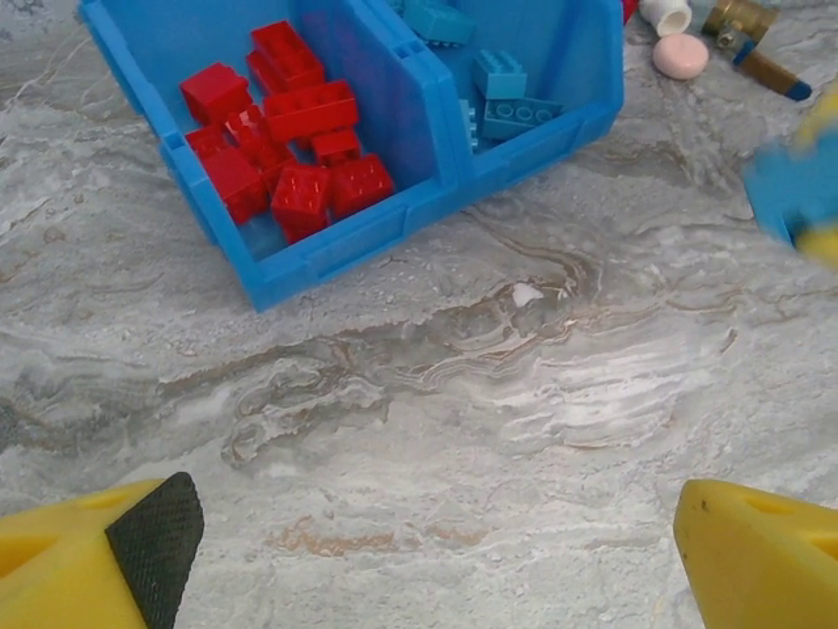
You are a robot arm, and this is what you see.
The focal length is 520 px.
Query: Between the light blue brick at 499,75 and the glossy red brick at 216,92, what's the distance? Answer in centimeters. Roughly is fine. Digits only.
Result: 22
Query: Is the glossy red brick at 216,92 more than 12 centimeters wide, edge to edge? (Y/N)
Result: N
